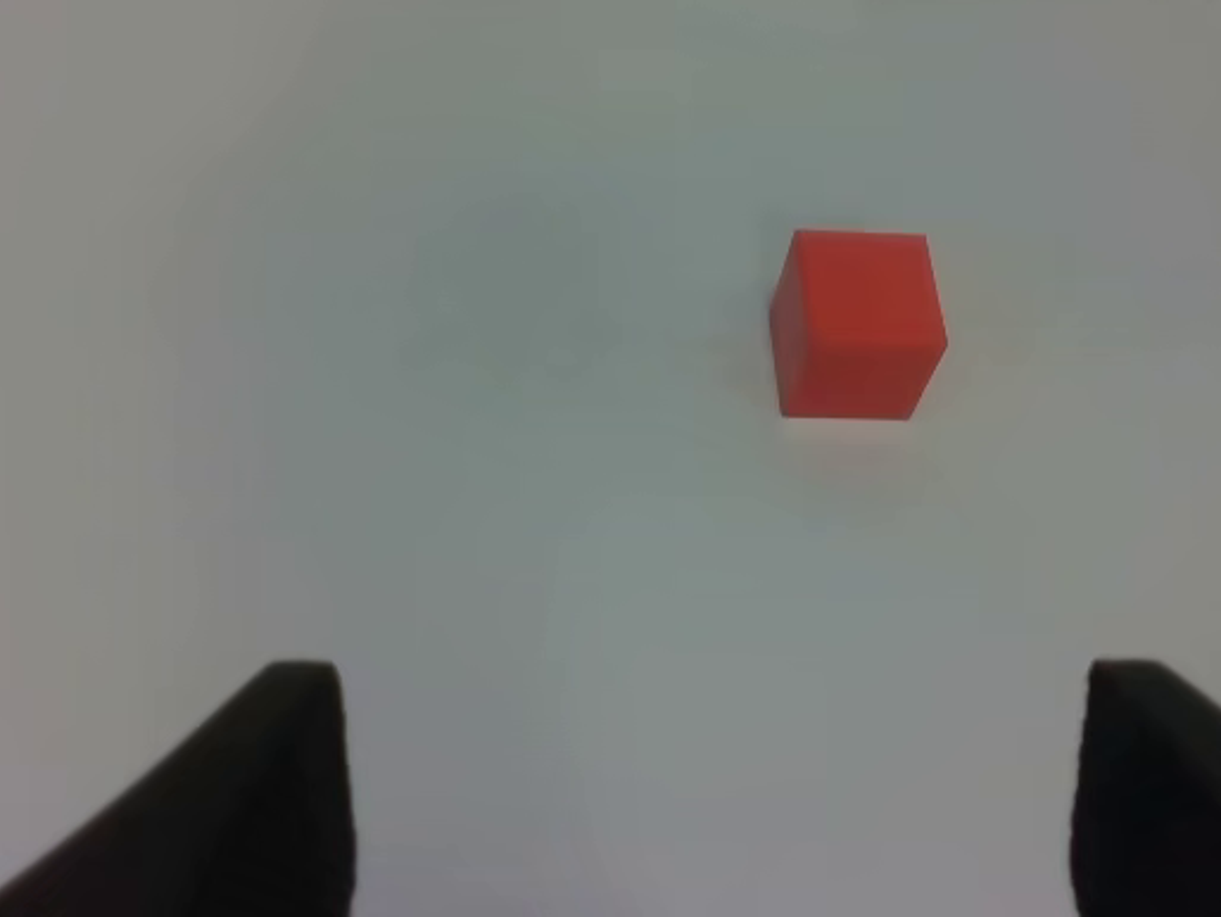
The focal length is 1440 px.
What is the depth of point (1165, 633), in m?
0.38
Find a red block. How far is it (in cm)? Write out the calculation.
Position in the image: (858, 324)
Edge pixels: (858, 231), (858, 419)
Apparent size = 419 − 231 = 188 px
Real size ≈ 5.3 cm
Distance from the camera = focal length × real size ÷ apparent size = 1440 × 5.3 ÷ 188 = 40.6 cm
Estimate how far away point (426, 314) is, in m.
0.41
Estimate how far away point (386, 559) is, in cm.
36.3
